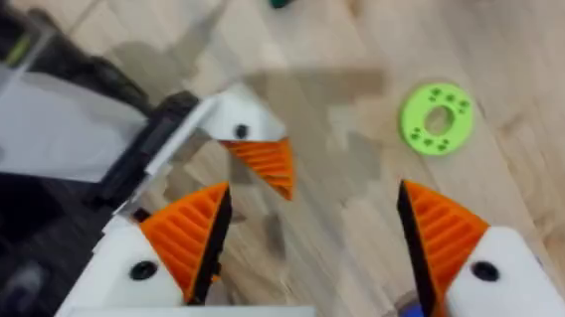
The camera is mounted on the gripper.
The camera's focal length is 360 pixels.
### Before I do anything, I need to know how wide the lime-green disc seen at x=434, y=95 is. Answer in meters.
0.087 m

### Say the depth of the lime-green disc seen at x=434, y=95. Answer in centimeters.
43.5 cm

